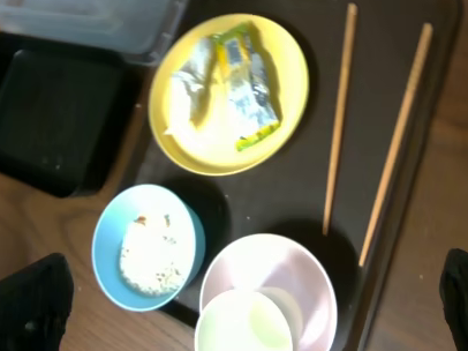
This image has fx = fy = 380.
<question>Measure the sideways offset of the black tray at (266,200) from the jaws.</question>
<answer>Something like 0.6 in right.</answer>
<question>Quick one: fingertip distance to the light-blue bowl at (143,199)?</question>
<answer>Roughly 13.0 in.</answer>
<question>i need the depth for the yellow plate at (199,149)</question>
<answer>The camera is 16.5 in from the yellow plate at (199,149).</answer>
<question>How far forward is the black tray at (266,200), measured from the fingertips along where the gripper points?</question>
<answer>It's 9.9 in.</answer>
<question>State the lateral offset of the yellow plate at (199,149) with respect to the gripper tips.</question>
<answer>2.2 in left.</answer>
